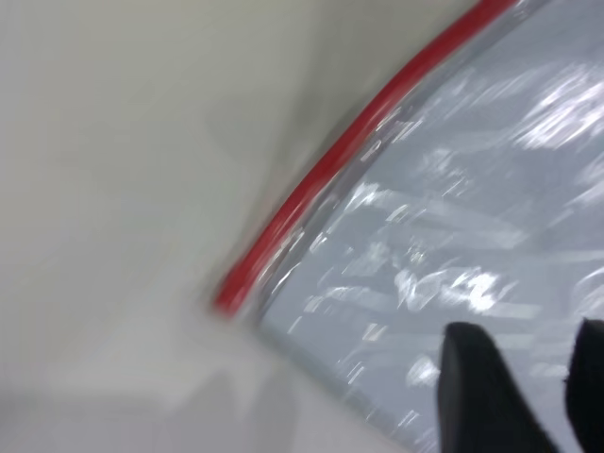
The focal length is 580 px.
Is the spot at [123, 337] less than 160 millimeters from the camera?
No
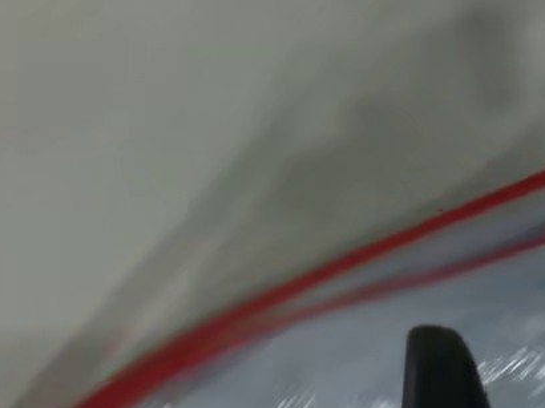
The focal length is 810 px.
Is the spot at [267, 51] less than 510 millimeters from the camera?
Yes
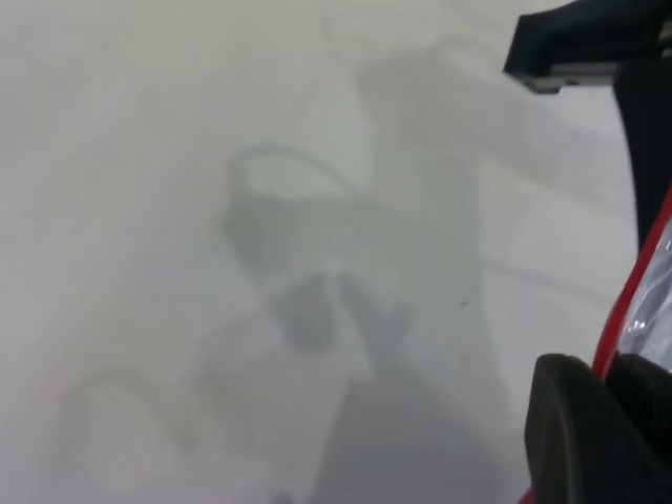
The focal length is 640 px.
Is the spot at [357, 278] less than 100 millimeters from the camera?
No
